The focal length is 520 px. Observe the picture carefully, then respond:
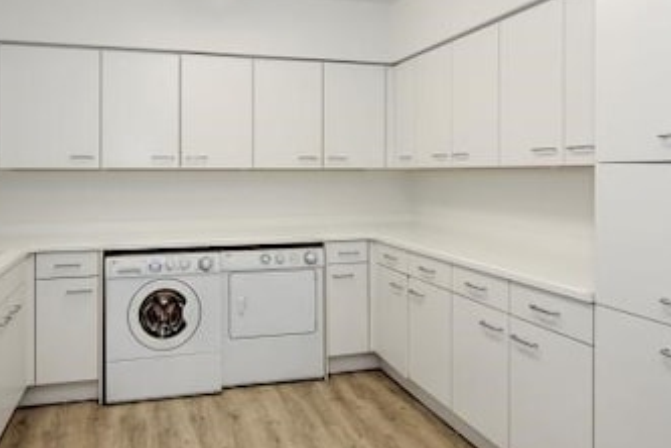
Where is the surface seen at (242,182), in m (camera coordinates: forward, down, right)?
(3.83, -0.32, -0.70)

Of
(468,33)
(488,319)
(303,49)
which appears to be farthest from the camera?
(303,49)

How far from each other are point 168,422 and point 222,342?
1.87 ft

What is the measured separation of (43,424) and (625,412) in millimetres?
2716

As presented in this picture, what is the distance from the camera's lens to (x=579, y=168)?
8.80 ft

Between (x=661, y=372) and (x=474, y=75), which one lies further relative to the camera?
(x=474, y=75)

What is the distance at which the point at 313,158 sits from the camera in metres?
3.68

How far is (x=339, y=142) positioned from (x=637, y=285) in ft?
7.58

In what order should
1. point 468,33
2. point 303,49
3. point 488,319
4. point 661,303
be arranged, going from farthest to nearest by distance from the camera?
point 303,49
point 468,33
point 488,319
point 661,303

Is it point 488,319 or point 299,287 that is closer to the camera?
point 488,319

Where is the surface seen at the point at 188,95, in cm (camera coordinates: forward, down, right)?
(335, -86, -99)

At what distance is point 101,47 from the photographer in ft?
10.3

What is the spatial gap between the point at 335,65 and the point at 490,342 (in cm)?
218

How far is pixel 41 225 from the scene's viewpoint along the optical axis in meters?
3.34

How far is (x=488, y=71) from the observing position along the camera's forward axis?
9.23 feet

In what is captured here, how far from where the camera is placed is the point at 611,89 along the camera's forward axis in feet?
6.01

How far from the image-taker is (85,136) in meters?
3.15

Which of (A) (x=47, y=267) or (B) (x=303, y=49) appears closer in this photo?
(A) (x=47, y=267)

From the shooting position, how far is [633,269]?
180 cm

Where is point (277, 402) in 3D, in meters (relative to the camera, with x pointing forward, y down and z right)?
(3.15, 1.03, -0.36)

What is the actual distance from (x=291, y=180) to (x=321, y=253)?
76 cm

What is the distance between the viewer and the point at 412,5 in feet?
11.5

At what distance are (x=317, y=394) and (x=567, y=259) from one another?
64.0 inches
